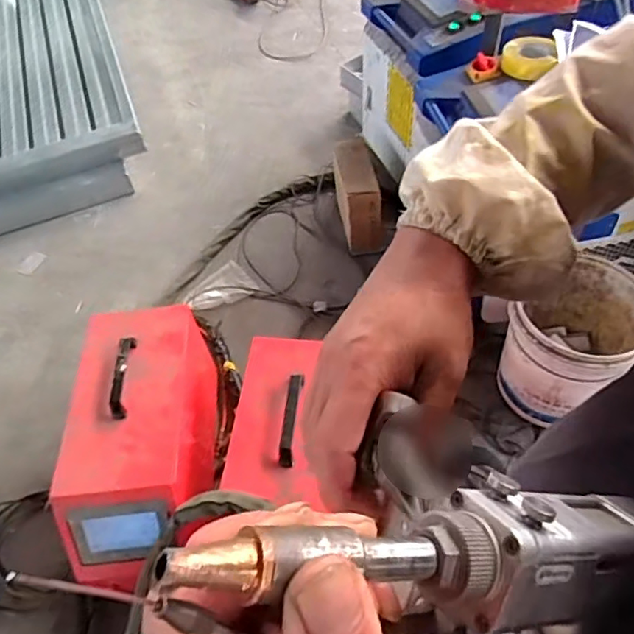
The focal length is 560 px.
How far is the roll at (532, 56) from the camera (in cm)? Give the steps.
Opposite edges: (499, 59), (558, 59)
Real span: about 14.4 cm
Span in the image = 558 - 499 = 59 px
Distance from the camera = focal length * real span / span in the image = 560 * 14.4 / 59 = 136.7 cm
